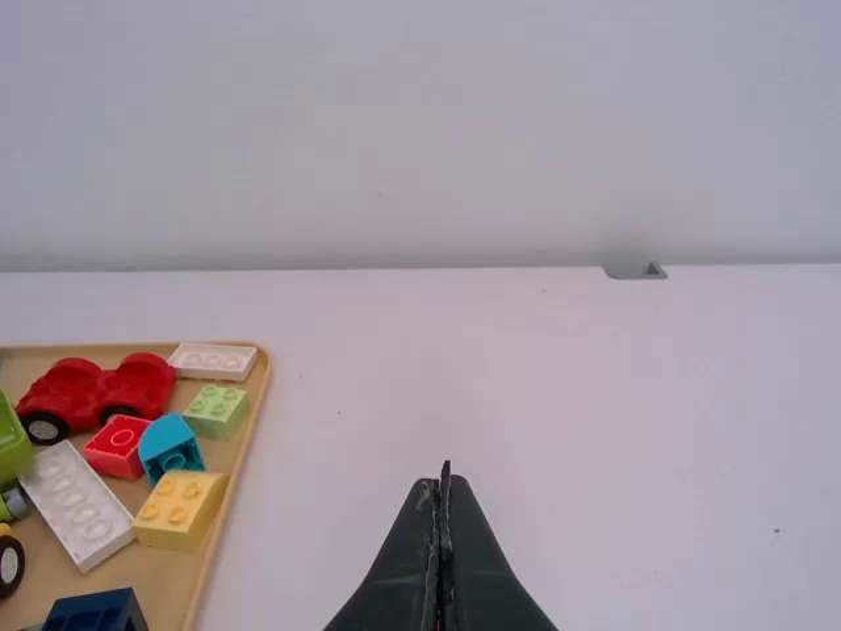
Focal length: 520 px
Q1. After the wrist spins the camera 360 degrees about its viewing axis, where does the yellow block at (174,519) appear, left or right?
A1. left

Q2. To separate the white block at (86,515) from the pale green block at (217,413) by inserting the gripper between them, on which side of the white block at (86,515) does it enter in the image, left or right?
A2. right

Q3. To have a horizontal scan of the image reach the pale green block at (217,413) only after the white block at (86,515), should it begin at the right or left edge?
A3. left

